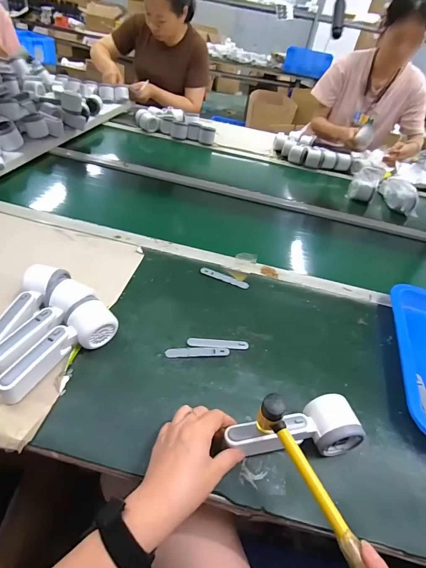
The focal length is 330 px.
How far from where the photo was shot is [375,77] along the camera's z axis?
1.398m

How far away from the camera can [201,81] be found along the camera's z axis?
149.7cm

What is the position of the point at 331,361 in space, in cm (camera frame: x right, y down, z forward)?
(18.8, 12.4, 53.0)

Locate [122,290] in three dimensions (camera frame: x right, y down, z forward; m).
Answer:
(-0.160, 0.011, 0.576)

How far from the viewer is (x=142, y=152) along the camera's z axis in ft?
4.424

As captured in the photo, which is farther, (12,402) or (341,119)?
(341,119)

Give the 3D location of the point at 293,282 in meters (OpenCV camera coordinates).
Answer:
(0.162, -0.003, 0.671)

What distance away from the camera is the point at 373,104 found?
1.459 m

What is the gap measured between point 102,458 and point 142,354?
14.7 centimetres

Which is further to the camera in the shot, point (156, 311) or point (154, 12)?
point (154, 12)

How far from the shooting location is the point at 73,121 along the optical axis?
104.3 centimetres

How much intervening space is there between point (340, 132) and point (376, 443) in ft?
4.442

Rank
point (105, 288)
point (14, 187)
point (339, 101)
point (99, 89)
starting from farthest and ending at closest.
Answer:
point (339, 101) → point (99, 89) → point (14, 187) → point (105, 288)

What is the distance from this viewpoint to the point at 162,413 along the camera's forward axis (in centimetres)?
42.4

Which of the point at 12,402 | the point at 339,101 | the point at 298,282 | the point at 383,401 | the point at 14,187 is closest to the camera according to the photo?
the point at 12,402

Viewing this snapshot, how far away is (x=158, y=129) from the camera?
1245 mm

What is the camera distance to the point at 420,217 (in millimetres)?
1396

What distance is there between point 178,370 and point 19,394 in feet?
0.663

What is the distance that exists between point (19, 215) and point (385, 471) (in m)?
0.781

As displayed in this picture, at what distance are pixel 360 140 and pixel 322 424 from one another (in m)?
1.221

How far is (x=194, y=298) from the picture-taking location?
0.588 m

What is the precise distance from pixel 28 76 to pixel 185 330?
111.2 cm

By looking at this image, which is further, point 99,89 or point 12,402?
point 99,89
